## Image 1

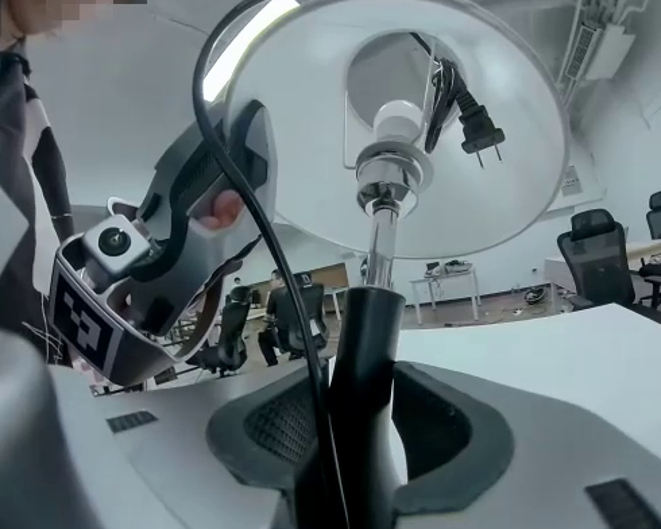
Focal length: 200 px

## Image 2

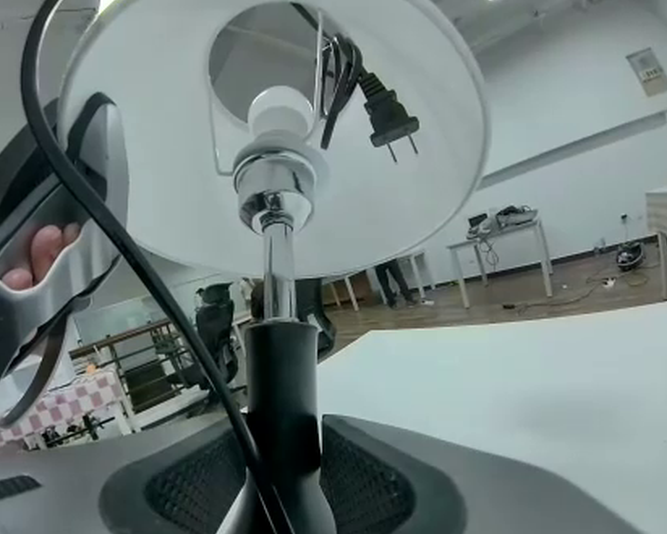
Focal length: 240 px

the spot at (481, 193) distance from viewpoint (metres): 3.28
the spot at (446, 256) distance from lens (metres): 3.81
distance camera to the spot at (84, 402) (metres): 0.78
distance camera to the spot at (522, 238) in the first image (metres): 2.67
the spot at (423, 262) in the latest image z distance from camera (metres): 4.09
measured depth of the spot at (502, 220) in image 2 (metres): 2.22
